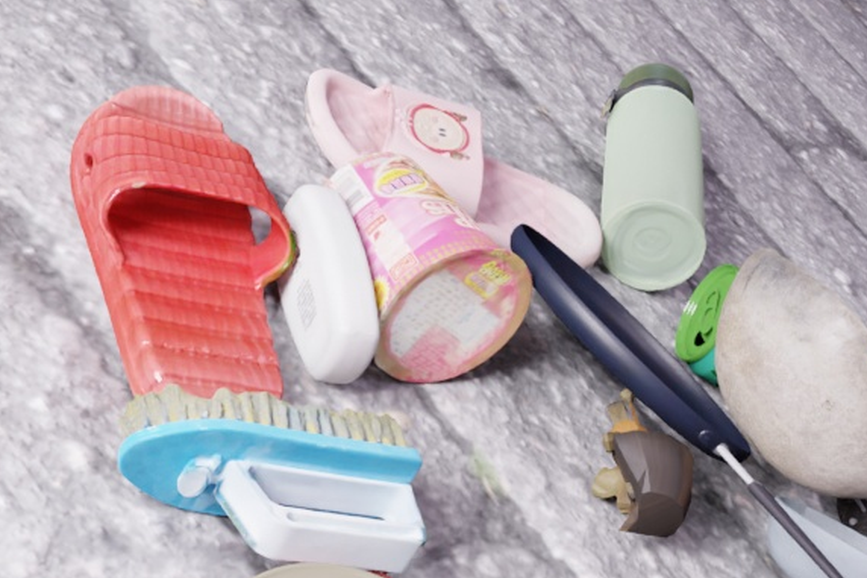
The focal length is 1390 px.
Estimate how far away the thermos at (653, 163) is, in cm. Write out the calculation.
Edge pixels: (647, 64), (656, 292)
Actual span across the view ~ 17.3 cm
Apparent span = sqrt((656 - 647)**2 + (292 - 64)**2) = 228 px
Depth = focal length * actual span / apparent span = 1390 * 17.3 / 228 = 105.5 cm
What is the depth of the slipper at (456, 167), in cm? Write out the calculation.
Edge pixels: (306, 90), (601, 229)
Actual span across the view ~ 21.3 cm
Apparent span = sqrt((601 - 306)**2 + (229 - 90)**2) = 326 px
Depth = focal length * actual span / apparent span = 1390 * 21.3 / 326 = 90.8 cm
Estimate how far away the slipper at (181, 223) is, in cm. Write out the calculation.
Edge pixels: (143, 86), (234, 392)
Actual span across the view ~ 16.3 cm
Apparent span = sqrt((234 - 143)**2 + (392 - 86)**2) = 319 px
Depth = focal length * actual span / apparent span = 1390 * 16.3 / 319 = 71.0 cm
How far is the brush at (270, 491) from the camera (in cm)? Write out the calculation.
Edge pixels: (118, 460), (413, 491)
Actual span across the view ~ 13.5 cm
Apparent span = sqrt((413 - 118)**2 + (491 - 460)**2) = 297 px
Depth = focal length * actual span / apparent span = 1390 * 13.5 / 297 = 63.2 cm
